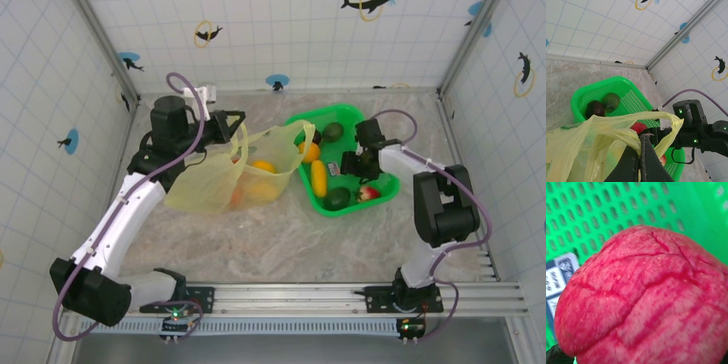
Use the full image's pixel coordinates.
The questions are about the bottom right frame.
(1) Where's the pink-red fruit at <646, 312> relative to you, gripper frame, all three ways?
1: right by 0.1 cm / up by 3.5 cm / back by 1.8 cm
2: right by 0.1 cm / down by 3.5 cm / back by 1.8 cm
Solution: 1: right by 0.1 cm / up by 3.5 cm / back by 1.8 cm
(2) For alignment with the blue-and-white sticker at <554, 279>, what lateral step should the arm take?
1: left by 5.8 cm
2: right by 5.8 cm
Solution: 1: left by 5.8 cm
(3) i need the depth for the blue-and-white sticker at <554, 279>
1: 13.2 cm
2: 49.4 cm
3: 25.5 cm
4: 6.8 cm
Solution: 1: 13.2 cm
